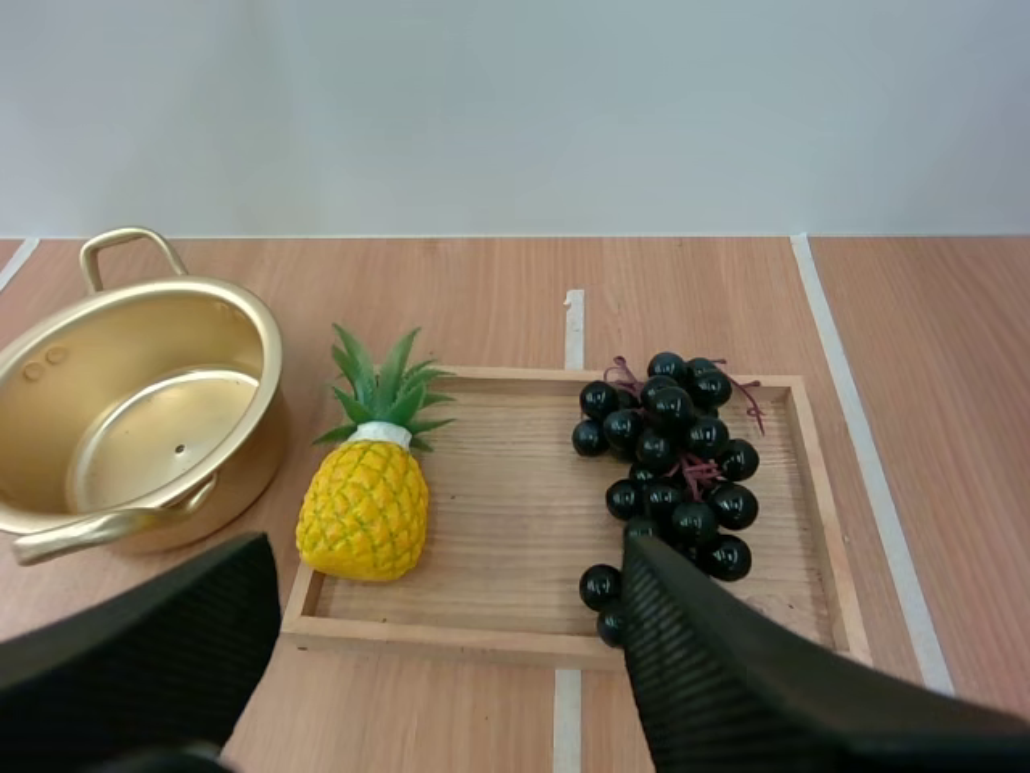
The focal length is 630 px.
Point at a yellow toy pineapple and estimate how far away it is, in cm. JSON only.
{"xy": [366, 500], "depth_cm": 27.7}
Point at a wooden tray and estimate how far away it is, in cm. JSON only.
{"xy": [520, 522], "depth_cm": 32.7}
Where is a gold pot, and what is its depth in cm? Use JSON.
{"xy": [145, 411], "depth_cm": 39.0}
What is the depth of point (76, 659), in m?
0.07
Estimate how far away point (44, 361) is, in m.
0.35
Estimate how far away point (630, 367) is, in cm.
39.7
